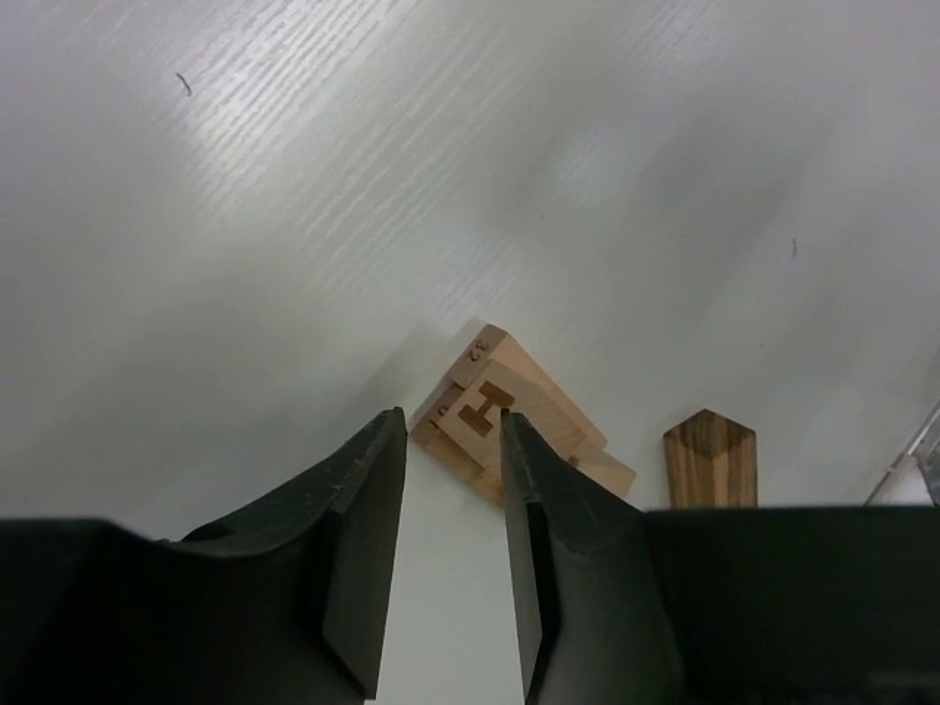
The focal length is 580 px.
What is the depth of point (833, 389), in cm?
34.3
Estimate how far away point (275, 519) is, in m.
0.079
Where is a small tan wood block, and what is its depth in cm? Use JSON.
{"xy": [710, 448], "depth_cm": 26.1}
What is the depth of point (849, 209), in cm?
29.8
